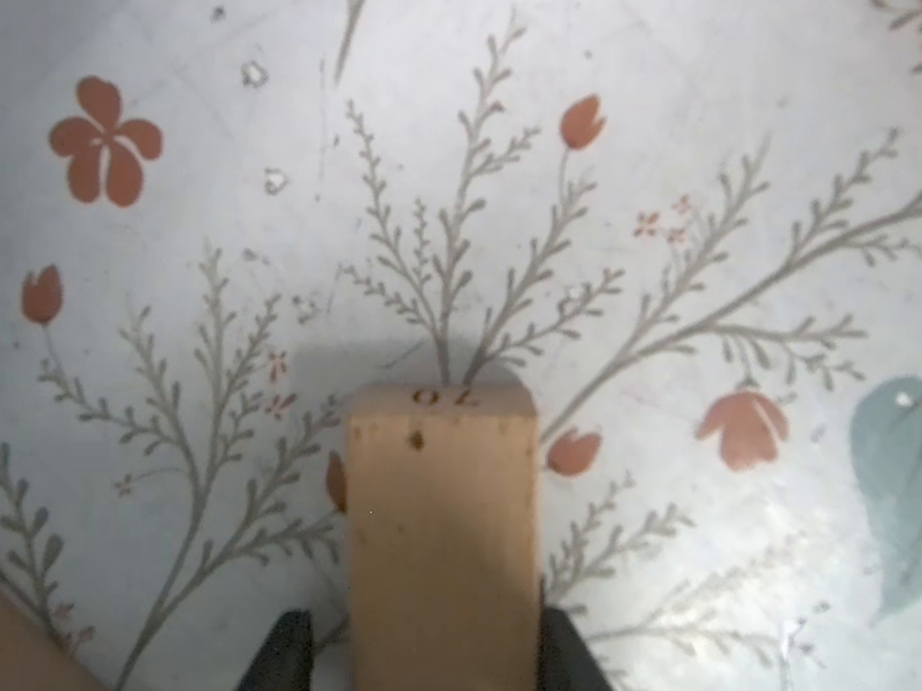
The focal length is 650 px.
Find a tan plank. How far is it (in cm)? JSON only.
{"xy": [438, 445], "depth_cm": 7.8}
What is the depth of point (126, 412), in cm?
9.7
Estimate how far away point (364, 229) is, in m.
0.091
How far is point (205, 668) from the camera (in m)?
0.100
